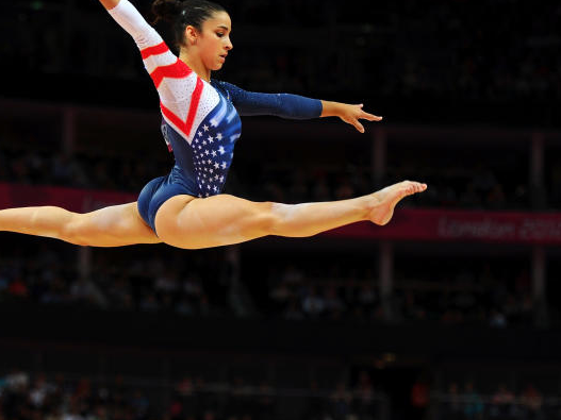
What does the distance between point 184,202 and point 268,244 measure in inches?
1978

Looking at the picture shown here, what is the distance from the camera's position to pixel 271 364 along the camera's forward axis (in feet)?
196

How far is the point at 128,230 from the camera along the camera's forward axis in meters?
14.5

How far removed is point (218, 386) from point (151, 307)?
275 centimetres

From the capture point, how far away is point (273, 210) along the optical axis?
525 inches

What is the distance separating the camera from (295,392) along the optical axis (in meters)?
56.1

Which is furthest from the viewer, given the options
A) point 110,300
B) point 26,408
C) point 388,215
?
point 110,300

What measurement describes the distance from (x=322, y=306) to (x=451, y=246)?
5.50m

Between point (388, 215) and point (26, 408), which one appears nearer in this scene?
point (388, 215)

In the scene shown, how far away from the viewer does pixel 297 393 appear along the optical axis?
182 ft

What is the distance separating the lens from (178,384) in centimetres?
5461

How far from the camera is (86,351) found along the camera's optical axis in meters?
58.6

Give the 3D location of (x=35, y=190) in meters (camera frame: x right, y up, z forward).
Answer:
(-5.48, 0.43, 57.13)

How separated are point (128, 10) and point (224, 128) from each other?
120 cm

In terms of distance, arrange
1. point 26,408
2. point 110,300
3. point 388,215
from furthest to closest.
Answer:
point 110,300, point 26,408, point 388,215

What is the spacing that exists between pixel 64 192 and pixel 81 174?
2.77 meters

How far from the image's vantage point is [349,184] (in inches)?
2378

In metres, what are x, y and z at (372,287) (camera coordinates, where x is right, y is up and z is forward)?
(2.22, -1.89, 62.11)

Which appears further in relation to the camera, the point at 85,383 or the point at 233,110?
the point at 85,383

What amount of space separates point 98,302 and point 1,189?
3.34m

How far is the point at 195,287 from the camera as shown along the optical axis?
194 feet

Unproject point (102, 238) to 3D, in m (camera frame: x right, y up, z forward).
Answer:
(-1.01, -0.16, 14.56)
